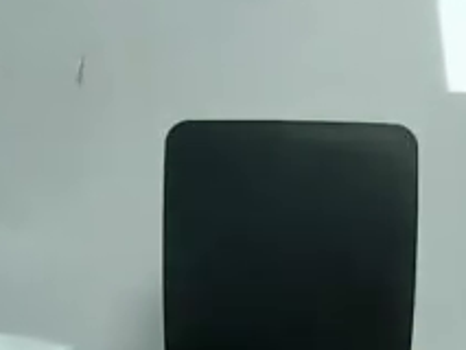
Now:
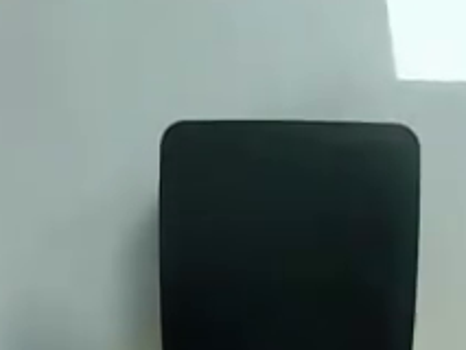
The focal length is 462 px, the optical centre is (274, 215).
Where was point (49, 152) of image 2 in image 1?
[170, 122]
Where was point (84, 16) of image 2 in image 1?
[192, 41]
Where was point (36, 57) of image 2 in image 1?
[161, 65]
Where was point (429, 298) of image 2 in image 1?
hidden
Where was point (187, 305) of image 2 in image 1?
moved
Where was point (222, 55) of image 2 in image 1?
[277, 70]
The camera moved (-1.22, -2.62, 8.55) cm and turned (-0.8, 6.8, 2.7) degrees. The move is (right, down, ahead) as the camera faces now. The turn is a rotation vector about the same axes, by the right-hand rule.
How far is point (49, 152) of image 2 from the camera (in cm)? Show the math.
In image 1: (170, 122)
Lens distortion: too large to triangulate
Estimated depth ~ 12.1 cm
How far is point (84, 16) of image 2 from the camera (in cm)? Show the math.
In image 1: (192, 41)
Lens distortion: too large to triangulate
Estimated depth ~ 12.1 cm
